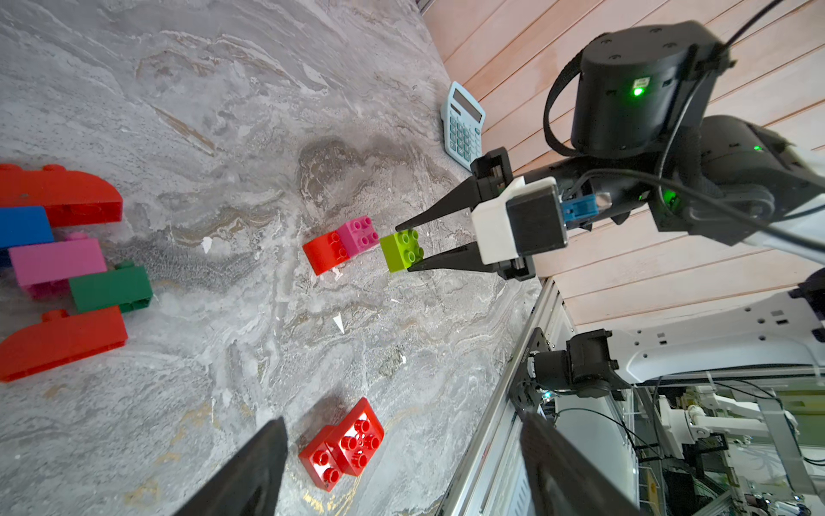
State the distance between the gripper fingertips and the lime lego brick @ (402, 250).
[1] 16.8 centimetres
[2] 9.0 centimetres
1
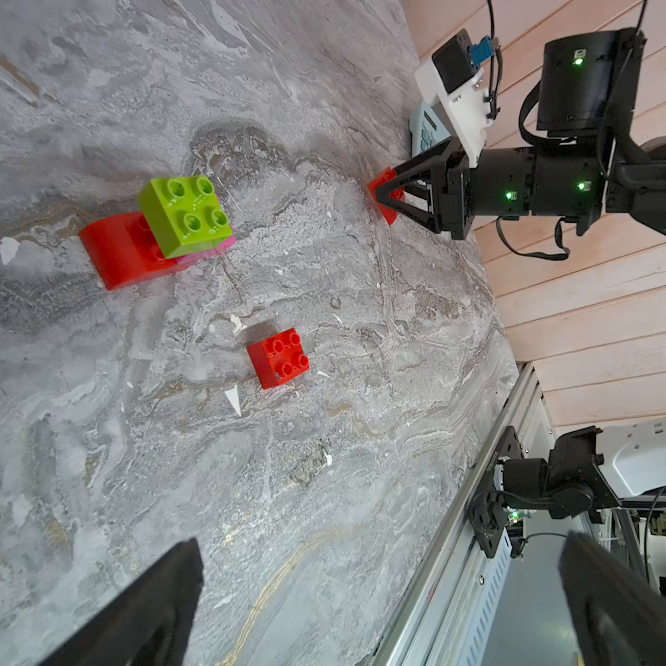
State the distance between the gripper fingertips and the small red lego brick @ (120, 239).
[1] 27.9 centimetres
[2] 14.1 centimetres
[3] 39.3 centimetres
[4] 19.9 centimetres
4
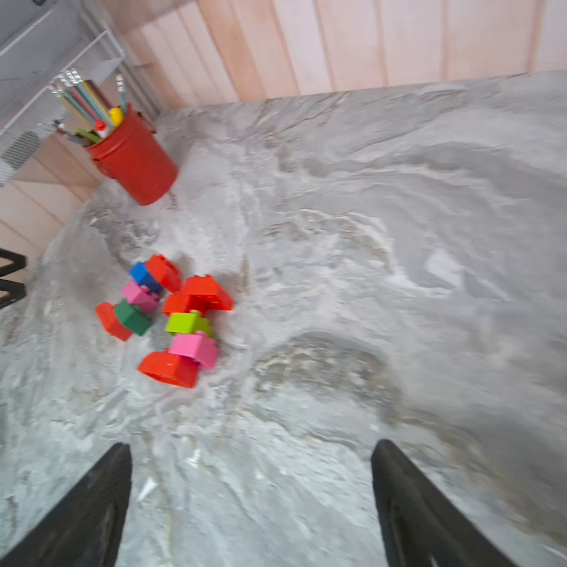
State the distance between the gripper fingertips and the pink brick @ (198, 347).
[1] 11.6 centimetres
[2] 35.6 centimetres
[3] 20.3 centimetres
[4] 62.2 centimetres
3
